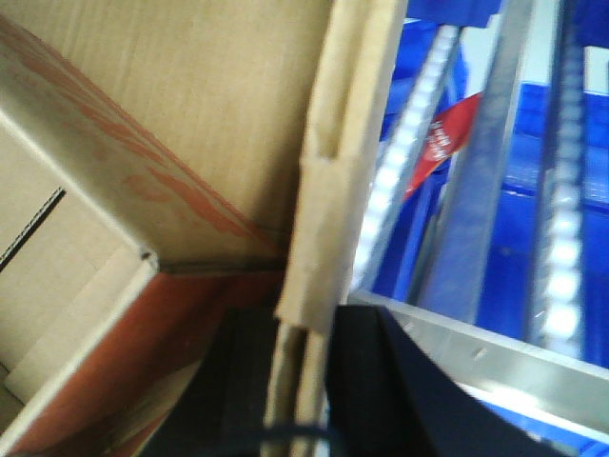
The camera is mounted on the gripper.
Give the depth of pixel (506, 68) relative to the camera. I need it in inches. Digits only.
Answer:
22.7
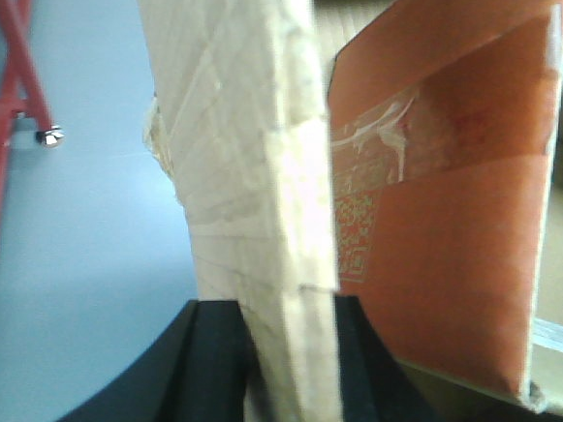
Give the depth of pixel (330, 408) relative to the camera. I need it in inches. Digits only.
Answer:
2.9
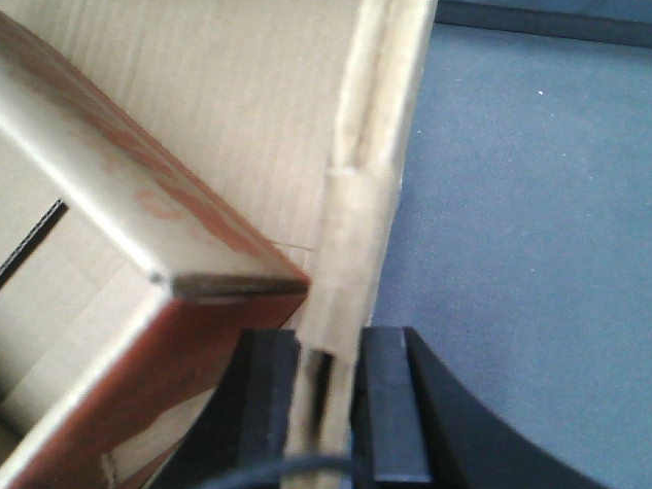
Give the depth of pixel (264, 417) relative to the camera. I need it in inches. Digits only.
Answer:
3.3
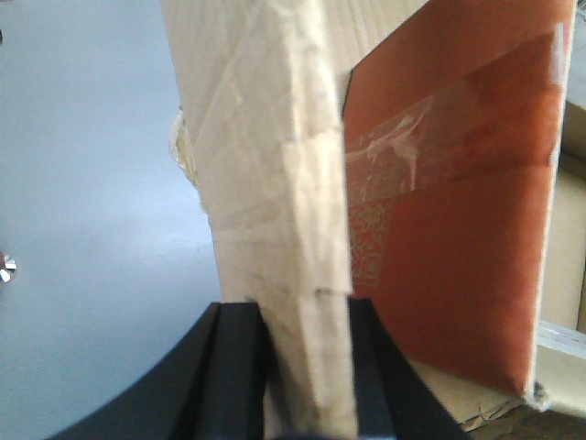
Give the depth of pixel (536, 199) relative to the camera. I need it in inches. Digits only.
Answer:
5.2
